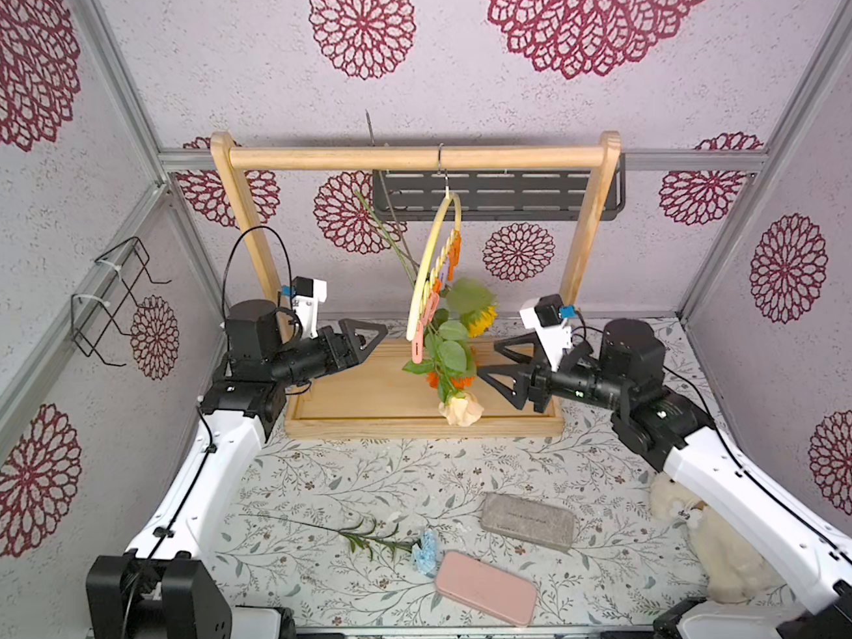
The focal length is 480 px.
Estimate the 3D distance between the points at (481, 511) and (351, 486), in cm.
25.8
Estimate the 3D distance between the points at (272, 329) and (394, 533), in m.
0.447
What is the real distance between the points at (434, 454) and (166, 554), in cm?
61.5
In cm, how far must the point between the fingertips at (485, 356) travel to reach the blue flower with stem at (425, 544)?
35.5
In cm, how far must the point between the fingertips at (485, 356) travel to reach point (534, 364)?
9.1
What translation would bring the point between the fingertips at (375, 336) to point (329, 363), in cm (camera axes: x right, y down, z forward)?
-5.8, 4.3, -7.1
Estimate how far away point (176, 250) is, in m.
1.057
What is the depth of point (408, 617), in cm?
80.0
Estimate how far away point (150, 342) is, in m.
0.964
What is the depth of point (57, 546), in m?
0.725
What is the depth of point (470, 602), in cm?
78.9
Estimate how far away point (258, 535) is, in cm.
89.0
